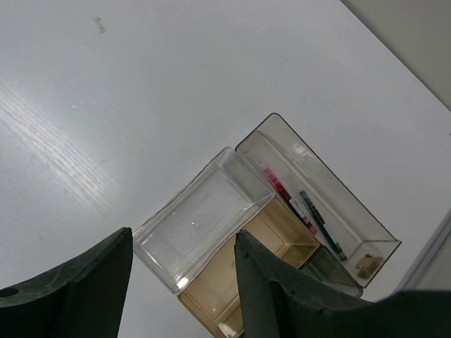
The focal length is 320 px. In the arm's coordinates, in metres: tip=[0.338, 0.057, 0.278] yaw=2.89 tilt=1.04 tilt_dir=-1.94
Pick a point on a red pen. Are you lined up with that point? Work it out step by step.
Red pen: at (271, 175)
Going straight down, the gripper lands at: (153, 242)
Offset right in the picture ≈ 0.156 m
Offset up in the picture ≈ 0.091 m
Picture right, in the arm's axes = (cos(yaw), sin(yaw)) = (cos(2.89), sin(2.89)) = (-0.969, 0.249)
Picture up, in the arm's axes = (-sin(yaw), cos(yaw)) = (-0.249, -0.969)
Move = offset right * picture right + offset up * picture up = 0.156 * (-0.969, 0.249) + 0.091 * (-0.249, -0.969) = (-0.174, -0.049) m
Goal = tip + move = (0.338, 0.057) + (-0.174, -0.049) = (0.164, 0.008) m
Length of the move = sqrt((-0.174)^2 + (-0.049)^2) = 0.181 m
Lined up (within 0.02 m)? 0.181 >= 0.02, so no
